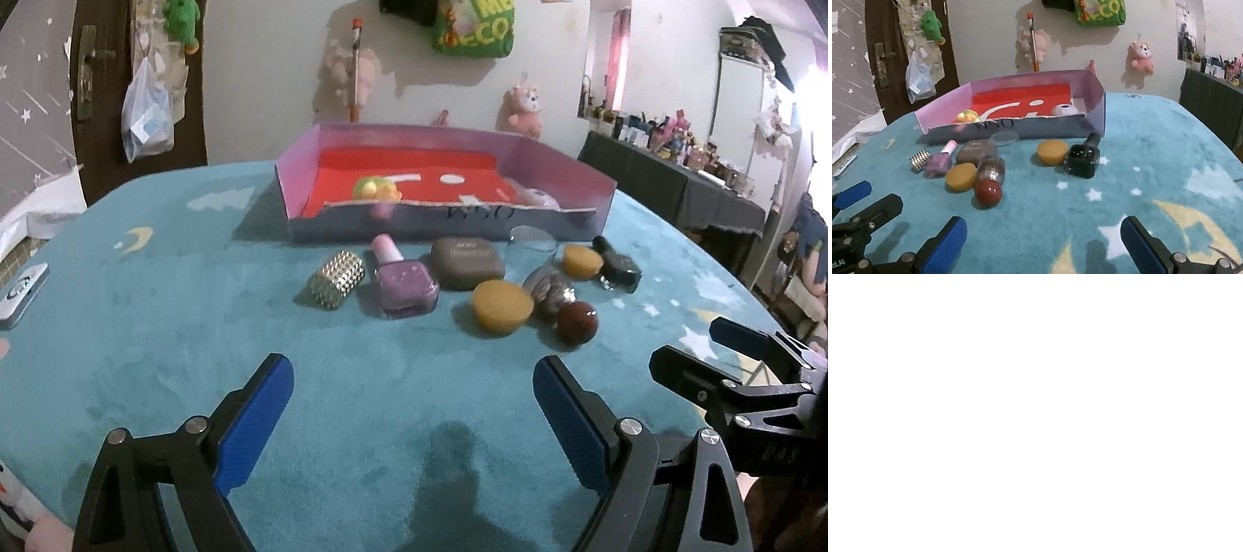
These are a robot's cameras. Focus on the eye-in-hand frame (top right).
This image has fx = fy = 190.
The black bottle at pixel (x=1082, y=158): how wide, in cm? 3.5
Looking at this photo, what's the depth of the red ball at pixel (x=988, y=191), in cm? 16.1
